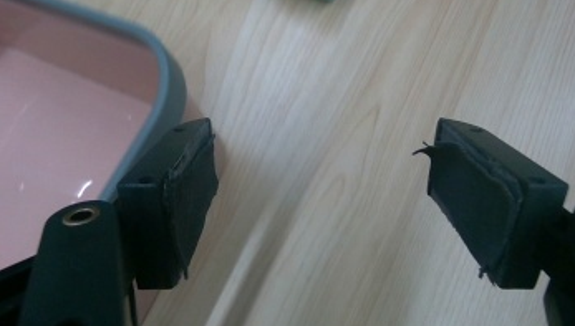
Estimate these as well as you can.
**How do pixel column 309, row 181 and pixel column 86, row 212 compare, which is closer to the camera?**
Pretty sure it's pixel column 86, row 212.

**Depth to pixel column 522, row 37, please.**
The camera is 215 millimeters from pixel column 522, row 37.

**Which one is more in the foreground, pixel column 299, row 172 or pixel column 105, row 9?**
Pixel column 299, row 172 is closer to the camera.

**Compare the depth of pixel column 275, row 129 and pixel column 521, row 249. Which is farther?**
Pixel column 275, row 129, I'd say.

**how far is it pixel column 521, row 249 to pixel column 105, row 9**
~329 millimeters

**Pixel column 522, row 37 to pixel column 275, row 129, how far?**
Estimated: 164 millimeters.

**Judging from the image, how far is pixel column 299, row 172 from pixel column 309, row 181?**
Just about 8 millimeters.

